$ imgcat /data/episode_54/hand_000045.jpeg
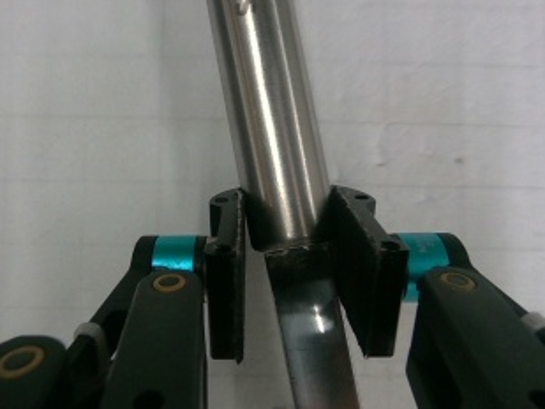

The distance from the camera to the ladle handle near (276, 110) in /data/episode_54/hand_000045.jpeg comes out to 8.9 cm.
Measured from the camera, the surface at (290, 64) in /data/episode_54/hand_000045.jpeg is 9.1 cm away.
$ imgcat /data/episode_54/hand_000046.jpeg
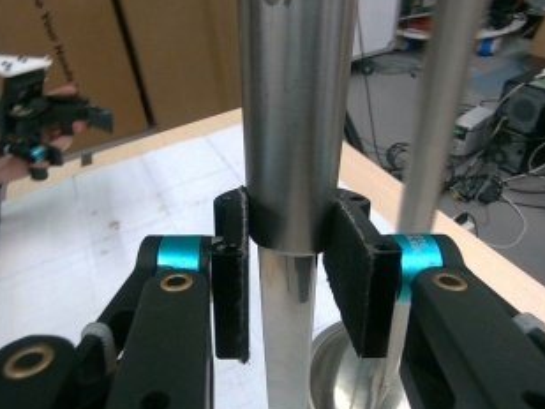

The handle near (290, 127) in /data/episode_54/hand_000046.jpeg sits 8.6 cm from the camera.
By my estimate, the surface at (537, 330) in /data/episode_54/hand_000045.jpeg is 6.3 cm from the camera.
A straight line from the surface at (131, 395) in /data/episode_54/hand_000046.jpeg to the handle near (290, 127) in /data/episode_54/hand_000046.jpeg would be 6.1 cm long.
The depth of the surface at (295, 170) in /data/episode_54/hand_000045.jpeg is 8.8 cm.
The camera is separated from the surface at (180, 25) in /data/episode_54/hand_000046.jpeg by 186.1 cm.
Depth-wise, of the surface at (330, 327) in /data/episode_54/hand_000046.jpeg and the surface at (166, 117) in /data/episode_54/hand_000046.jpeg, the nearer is the surface at (330, 327) in /data/episode_54/hand_000046.jpeg.
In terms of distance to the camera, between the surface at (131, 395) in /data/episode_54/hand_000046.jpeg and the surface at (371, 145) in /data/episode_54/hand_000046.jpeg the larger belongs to the surface at (371, 145) in /data/episode_54/hand_000046.jpeg.
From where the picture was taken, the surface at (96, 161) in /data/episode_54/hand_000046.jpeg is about 72.6 cm away.
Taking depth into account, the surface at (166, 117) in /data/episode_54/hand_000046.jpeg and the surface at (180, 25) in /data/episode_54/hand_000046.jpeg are 48.5 cm apart.
